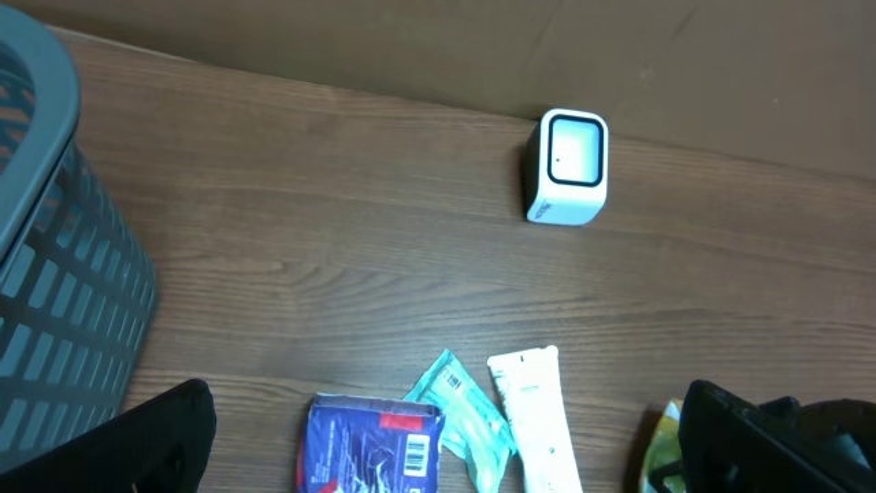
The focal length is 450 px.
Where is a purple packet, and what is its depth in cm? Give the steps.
Location: (370, 452)
Edges: (302, 442), (438, 451)
Span in pixels = sqrt((438 - 302)^2 + (451 - 442)^2) = 136 px
Actual span ≈ 11.6 cm
Distance = focal length * actual span / span in pixels = 450 * 11.6 / 136 = 38.4 cm
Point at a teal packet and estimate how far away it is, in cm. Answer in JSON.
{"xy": [479, 438], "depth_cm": 43.3}
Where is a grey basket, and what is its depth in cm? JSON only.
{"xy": [77, 271], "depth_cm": 27.8}
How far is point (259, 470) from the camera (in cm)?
41.2
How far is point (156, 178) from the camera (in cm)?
49.6
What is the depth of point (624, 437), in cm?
49.3
